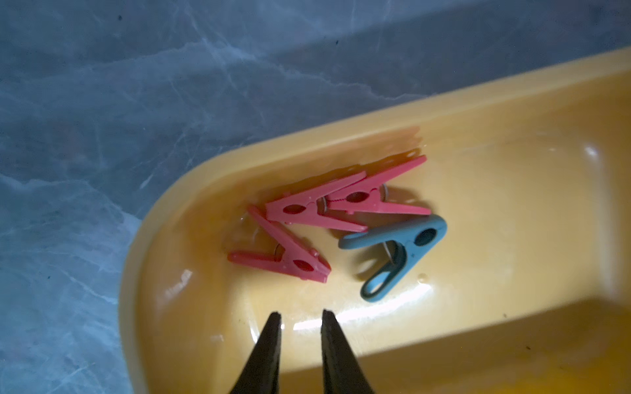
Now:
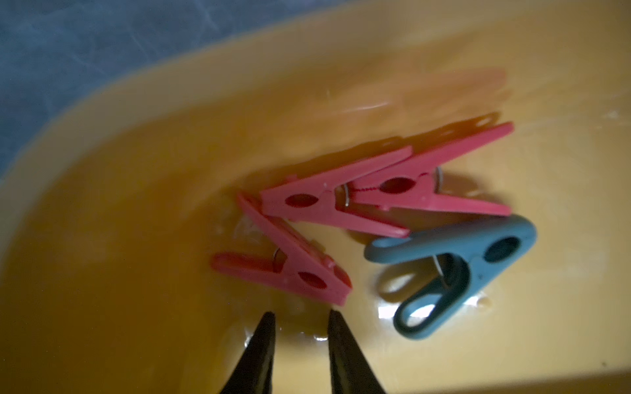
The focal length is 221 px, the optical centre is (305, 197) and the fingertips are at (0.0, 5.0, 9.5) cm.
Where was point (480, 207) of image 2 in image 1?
[411, 210]
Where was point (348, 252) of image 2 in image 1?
[327, 244]
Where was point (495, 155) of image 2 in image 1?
[420, 175]
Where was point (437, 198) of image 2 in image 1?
[383, 204]
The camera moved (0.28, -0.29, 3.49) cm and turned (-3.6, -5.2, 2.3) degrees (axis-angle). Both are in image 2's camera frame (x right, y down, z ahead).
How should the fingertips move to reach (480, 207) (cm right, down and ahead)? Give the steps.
Same point in image 1: (411, 210)
Lens distortion: small
With the camera's turn undone = (411, 210) rotated by (3.6, 5.2, -2.3) degrees = (437, 192)
Disparity in x = 437 − 480 = -43 px
Pixels from centre = 437 − 305 = 132 px
Depth = (focal length × move right − pixels from centre × move ahead) ÷ disparity = (221 × 0.28 − 132 × 3.49) ÷ (-43) = (61.88 − 460.68) ÷ (-43) = -398.8 ÷ (-43) = 9.3 cm
Right of the camera = (x − centre x) × depth ÷ focal length = (480 − 305) × 9.3 ÷ 221 = 7.4 cm
Down from the camera = (y − centre y) × depth ÷ focal length = (207 − 197) × 9.3 ÷ 221 = 0.4 cm
Offset = (right, down, depth) − fingertips = (7.4, 0.4, 9.3) − (0.0, 5.0, 9.5) = (7.4, -4.6, -0.2) cm
Would the fingertips close on that exact spot? no
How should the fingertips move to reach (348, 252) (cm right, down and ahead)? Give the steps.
Same point in image 1: (327, 244)
Lens distortion: small, but non-square pixels can throw off triangulation
Depth ≈ 10.6 cm
Right of the camera ≈ 2.0 cm
Down from the camera ≈ 2.5 cm
Offset = (right, down, depth) − fingertips = (2.0, 2.5, 10.6) − (0.0, 5.0, 9.5) = (2.0, -2.5, 1.1) cm
Would the fingertips close on that exact spot? no
